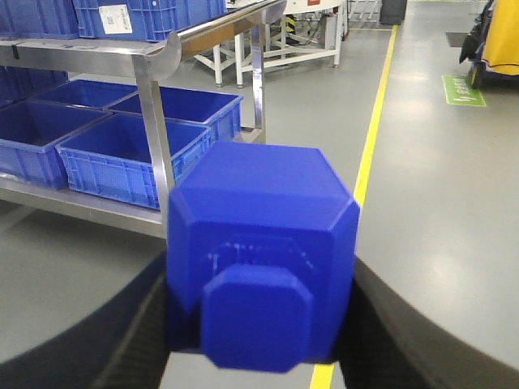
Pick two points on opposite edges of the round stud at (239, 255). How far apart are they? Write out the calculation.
Actual span ~ 4.5 cm
Edges: (168, 250), (354, 264)
Span in the image = sqrt((354 - 168)**2 + (264 - 250)**2) = 187 px
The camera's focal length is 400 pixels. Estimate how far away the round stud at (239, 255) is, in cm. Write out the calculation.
Depth = focal length * actual span / span in the image = 400 * 4.5 / 187 = 9.6 cm
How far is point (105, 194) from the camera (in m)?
1.331
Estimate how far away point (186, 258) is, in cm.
9.2
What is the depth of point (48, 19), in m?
1.181
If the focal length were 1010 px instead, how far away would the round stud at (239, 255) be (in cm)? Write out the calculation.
Depth = focal length * actual span / span in the image = 1010 * 4.5 / 187 = 24.3 cm
